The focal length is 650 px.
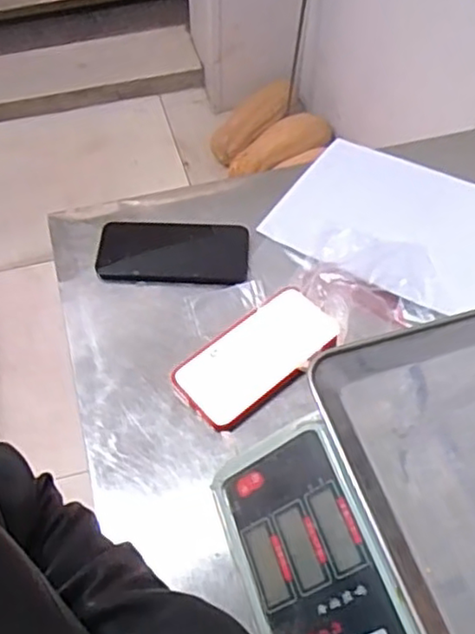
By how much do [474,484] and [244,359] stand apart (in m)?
0.243

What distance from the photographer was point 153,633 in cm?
30.4

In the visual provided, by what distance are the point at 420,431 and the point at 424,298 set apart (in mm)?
220

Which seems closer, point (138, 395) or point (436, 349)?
point (436, 349)

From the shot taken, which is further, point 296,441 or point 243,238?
point 243,238

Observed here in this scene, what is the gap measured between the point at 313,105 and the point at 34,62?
0.865 m

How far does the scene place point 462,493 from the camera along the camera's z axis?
0.437 meters

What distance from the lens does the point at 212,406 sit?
59.2cm

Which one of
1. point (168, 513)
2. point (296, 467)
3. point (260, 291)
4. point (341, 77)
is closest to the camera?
point (296, 467)

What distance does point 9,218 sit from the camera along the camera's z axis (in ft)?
5.670

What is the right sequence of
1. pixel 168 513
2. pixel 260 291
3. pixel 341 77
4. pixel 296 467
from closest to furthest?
pixel 296 467
pixel 168 513
pixel 260 291
pixel 341 77

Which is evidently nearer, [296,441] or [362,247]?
[296,441]

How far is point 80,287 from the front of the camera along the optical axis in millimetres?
664

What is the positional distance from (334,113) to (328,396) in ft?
4.650

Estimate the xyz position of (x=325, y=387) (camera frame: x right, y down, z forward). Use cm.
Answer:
(6.3, 5.0, 46.9)

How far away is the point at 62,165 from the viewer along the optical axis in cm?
183.4

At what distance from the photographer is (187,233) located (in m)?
0.702

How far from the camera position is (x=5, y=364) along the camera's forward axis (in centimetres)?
143.9

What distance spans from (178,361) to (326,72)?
132.6 cm

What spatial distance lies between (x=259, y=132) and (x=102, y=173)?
452 millimetres

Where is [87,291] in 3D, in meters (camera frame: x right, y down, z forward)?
(-0.154, -0.026, 0.662)

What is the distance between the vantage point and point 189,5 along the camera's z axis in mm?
2039

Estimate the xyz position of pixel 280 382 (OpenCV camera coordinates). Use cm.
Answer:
(3.9, 6.0, 60.2)
